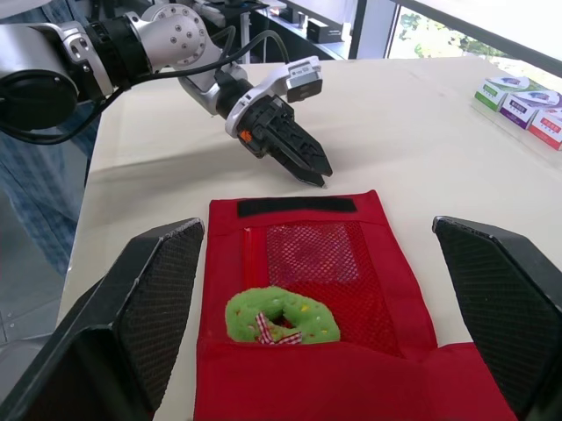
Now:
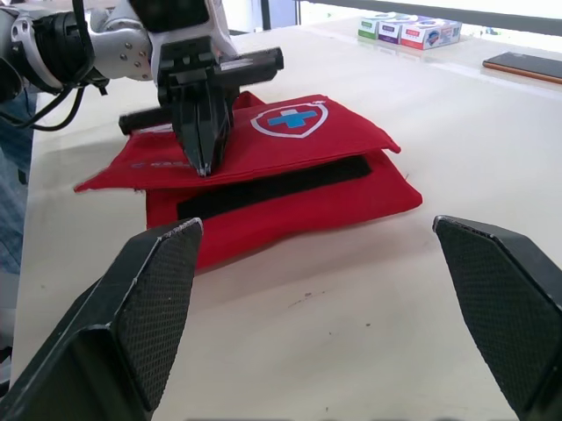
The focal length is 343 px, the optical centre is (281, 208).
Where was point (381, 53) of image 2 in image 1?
[503, 142]
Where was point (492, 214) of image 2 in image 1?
out of view
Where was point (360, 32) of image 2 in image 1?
[478, 95]
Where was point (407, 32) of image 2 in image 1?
[542, 121]
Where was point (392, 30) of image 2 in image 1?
[523, 111]
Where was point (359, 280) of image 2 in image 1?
out of view
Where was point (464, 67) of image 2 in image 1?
out of view
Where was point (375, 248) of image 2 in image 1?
out of view
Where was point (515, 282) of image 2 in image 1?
on the gripper
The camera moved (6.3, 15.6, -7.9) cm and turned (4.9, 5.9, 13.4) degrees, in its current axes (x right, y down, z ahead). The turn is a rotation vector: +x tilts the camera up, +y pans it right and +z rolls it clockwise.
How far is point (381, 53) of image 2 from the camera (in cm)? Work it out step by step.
In image 1: (503, 142)
Lens distortion: small
Without the rotation = (503, 142) rotated by (-4.9, -5.9, -13.4) degrees = (437, 133)
Disparity in y = 133 − 53 = 80 px
Pixels from centre = 133 − 208 = -75 px
Depth = (focal length × move down − pixels from centre × move ahead) / disparity = (343 × 15.6 − (-75) × (-7.9)) / 80 = (5350.8 − 592.5) / 80 = 4758.3 / 80 = 59.5 cm
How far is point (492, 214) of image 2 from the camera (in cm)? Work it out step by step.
In image 1: out of view, so can't triangulate
Depth by eye ≈ 23.6 cm
